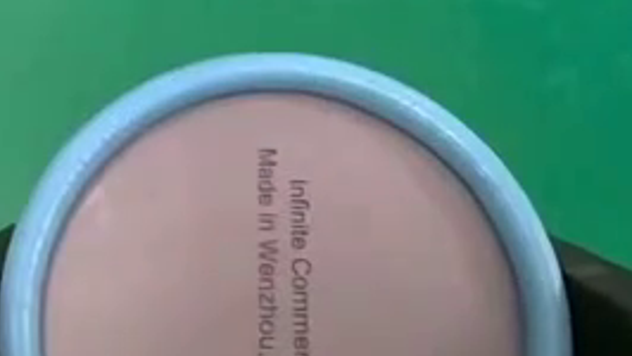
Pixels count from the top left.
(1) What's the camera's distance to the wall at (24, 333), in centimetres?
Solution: 7.9
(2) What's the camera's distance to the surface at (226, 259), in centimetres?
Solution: 8.9
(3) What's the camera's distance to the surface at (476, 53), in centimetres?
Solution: 20.2
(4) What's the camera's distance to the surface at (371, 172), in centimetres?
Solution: 9.5
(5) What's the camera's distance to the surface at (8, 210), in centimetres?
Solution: 17.0
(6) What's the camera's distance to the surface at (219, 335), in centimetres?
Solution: 8.7
